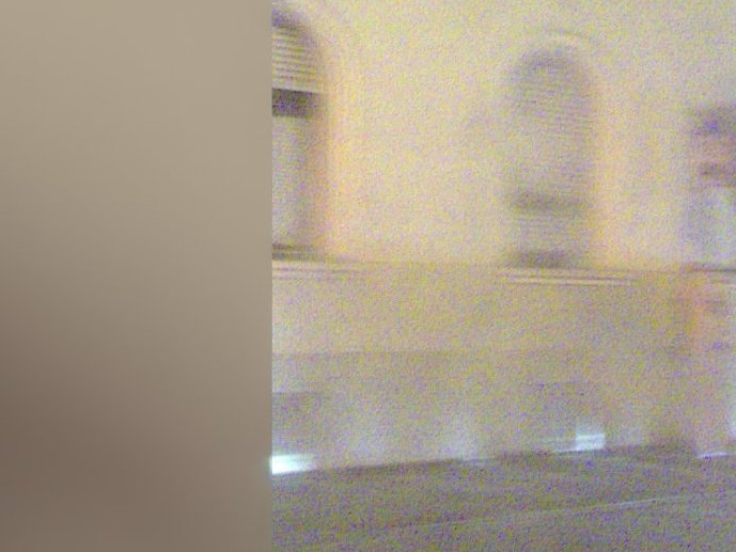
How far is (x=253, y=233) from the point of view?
8594mm

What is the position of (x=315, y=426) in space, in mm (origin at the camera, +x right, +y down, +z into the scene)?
(-413, 1148, 8361)

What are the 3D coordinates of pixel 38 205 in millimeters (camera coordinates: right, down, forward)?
(-2282, -474, 7398)

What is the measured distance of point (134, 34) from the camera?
25.3ft

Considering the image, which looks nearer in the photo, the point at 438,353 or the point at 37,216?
the point at 37,216

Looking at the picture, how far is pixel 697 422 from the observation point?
9.63 meters

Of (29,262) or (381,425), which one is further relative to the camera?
(381,425)

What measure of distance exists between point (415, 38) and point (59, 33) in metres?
2.95

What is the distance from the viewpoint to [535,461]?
9217 mm

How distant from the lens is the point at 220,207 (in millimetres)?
8479

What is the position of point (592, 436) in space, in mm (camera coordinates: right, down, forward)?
(2084, 1424, 9672)

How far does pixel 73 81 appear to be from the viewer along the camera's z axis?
7.51 metres

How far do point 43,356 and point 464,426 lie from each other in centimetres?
357

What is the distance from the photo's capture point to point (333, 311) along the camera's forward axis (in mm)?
8487

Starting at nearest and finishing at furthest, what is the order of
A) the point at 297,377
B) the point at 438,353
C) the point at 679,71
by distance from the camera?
the point at 297,377
the point at 438,353
the point at 679,71

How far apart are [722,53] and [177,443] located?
6622 mm

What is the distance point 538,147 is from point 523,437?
262 cm

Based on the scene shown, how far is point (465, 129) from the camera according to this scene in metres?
9.16

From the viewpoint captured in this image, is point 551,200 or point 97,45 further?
point 551,200

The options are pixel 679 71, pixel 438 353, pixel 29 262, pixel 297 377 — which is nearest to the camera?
pixel 29 262

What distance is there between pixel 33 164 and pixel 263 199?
1.93m

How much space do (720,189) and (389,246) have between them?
3.24 metres

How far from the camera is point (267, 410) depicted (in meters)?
8.16
